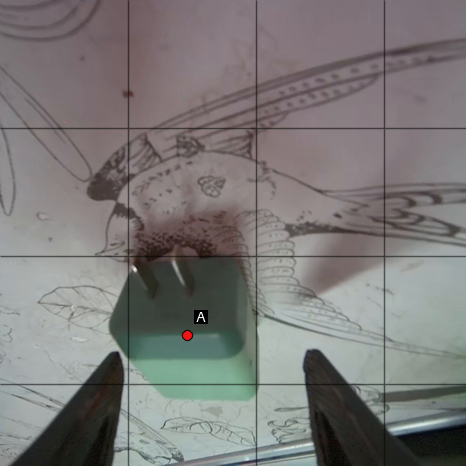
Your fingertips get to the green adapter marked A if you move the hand 8 millimetres left, 20 millimetres up and 5 millimetres back.
